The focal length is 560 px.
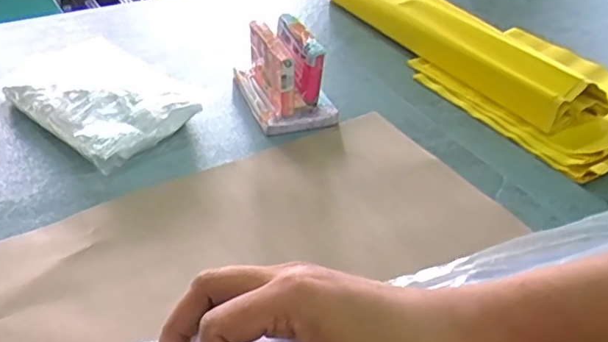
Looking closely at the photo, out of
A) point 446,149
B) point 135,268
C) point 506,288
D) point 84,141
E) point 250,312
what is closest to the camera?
point 250,312

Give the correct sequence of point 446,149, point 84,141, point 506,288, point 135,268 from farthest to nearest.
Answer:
point 446,149 > point 84,141 > point 135,268 > point 506,288

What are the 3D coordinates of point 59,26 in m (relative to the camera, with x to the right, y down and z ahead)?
(-0.489, -0.288, 1.073)

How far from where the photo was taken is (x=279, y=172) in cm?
75.5

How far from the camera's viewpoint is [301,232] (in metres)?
0.693

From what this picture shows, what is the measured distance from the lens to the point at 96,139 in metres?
0.748

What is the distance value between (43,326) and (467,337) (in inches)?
18.03

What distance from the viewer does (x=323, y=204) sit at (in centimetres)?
73.2

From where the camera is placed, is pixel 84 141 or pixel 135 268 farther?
pixel 84 141

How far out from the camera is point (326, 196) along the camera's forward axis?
739 millimetres

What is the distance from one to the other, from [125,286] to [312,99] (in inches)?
15.86

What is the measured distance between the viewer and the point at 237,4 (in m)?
1.182

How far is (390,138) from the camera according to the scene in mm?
858

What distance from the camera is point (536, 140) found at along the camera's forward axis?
2.859 ft

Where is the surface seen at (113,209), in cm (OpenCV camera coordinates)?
(-23.4, 4.8, 67.6)

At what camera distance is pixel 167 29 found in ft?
3.737

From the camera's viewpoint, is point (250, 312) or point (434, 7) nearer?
point (250, 312)

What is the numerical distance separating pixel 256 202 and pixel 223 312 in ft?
1.575

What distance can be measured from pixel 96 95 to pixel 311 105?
32.4 centimetres

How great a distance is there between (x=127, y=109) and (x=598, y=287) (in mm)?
662

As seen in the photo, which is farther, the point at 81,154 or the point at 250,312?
the point at 81,154

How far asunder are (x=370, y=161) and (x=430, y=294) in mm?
552

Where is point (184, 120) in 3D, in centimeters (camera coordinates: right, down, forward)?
(-17.8, -7.5, 81.9)
